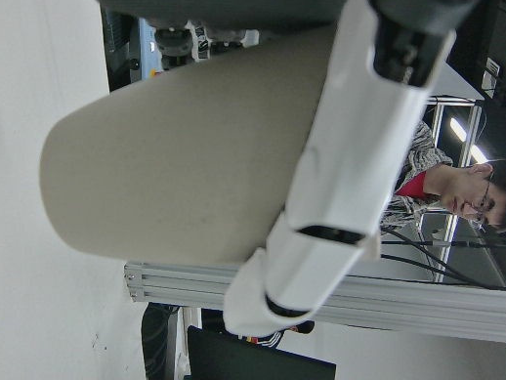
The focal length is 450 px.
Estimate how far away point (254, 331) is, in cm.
12.6
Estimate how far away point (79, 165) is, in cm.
13.6
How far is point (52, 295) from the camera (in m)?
0.461
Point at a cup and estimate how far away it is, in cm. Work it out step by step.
Pixel: (185, 175)
Endpoints: (175, 69), (233, 262)
Size in pixels = √((233 - 175)² + (262 - 69)²) = 202 px
Real size ≈ 5.8 cm
Distance from the camera = focal length · real size / size in pixels = 450 · 5.8 / 202 = 12.9 cm
